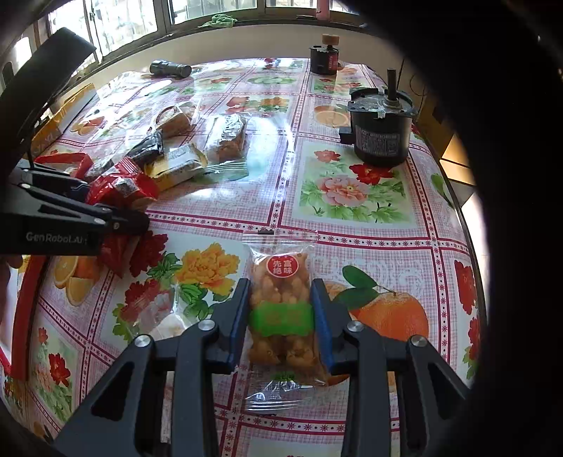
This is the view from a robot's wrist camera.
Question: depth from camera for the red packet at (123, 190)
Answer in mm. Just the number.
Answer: 123

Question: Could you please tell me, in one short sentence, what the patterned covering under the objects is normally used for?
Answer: It is normally used to protect and decorate a table.

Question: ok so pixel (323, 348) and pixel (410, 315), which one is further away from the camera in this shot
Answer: pixel (410, 315)

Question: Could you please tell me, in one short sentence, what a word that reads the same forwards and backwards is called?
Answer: It is called a palindrome.

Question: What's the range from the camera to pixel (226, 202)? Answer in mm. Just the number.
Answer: 163

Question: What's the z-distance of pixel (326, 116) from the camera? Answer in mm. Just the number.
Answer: 237

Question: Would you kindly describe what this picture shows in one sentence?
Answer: A black gripper is positioned around a clear snack packet on a table with a floral and fruit patterned cover, with other wrapped packets, dark containers and another black device nearby.

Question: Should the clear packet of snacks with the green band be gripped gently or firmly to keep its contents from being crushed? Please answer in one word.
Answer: Gently

